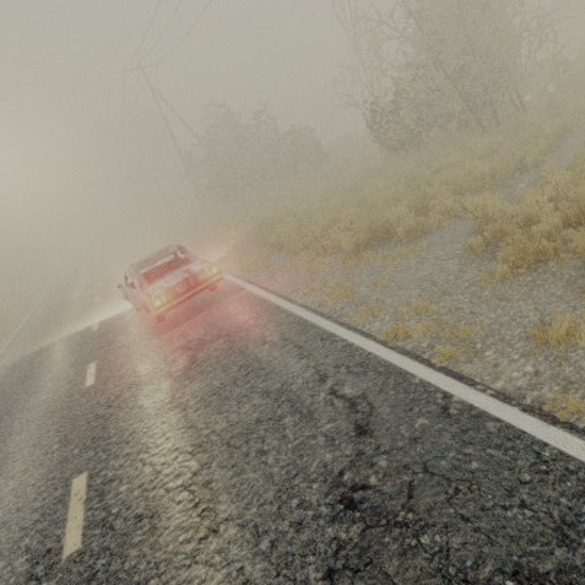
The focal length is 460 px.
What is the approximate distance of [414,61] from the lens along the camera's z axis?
61.8 ft

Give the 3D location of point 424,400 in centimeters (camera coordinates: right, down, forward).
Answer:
(131, 102, 455)

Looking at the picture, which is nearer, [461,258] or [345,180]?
[461,258]

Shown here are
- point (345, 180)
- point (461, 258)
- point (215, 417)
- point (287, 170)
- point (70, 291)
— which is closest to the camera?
point (215, 417)

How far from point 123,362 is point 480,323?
731 cm

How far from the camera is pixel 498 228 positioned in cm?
728

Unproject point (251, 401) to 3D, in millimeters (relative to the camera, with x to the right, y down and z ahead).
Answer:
(-460, 1299, 6114)

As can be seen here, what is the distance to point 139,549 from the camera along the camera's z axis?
4652 millimetres

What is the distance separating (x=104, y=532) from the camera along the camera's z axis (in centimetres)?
515

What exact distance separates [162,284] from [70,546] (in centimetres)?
640

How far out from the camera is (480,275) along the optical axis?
6.51 m

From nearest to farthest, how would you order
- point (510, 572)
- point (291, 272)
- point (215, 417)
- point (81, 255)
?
point (510, 572) → point (215, 417) → point (291, 272) → point (81, 255)

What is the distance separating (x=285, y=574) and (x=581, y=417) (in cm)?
248

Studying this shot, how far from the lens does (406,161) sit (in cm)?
1693

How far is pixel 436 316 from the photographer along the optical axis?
6197mm

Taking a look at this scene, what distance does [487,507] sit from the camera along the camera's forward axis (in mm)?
3221

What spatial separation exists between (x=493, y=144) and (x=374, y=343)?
9.27 metres

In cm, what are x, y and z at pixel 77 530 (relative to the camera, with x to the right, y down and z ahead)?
(-210, 233, 542)

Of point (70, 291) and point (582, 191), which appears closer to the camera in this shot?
point (582, 191)

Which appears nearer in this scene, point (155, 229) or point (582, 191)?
point (582, 191)

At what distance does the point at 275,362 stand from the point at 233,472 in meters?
2.05

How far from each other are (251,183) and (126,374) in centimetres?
2569
